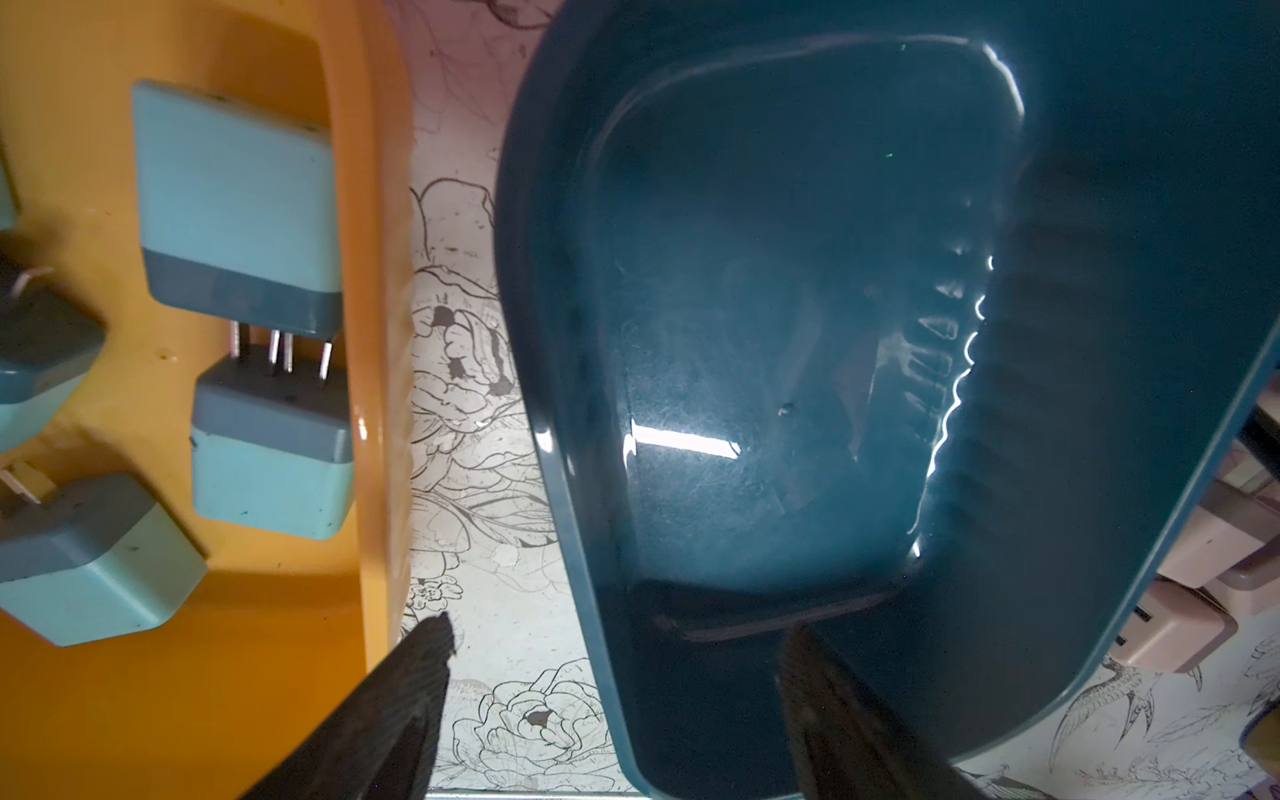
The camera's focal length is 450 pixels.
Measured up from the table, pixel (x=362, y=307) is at 65 mm.
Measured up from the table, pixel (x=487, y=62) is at 0 mm.
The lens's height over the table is 143 mm.
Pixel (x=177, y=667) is 24 mm above the table.
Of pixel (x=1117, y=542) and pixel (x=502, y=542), pixel (x=1117, y=542) is higher.
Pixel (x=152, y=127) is 27 mm above the table.
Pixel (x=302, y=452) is 29 mm above the table.
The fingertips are 83 mm off the table.
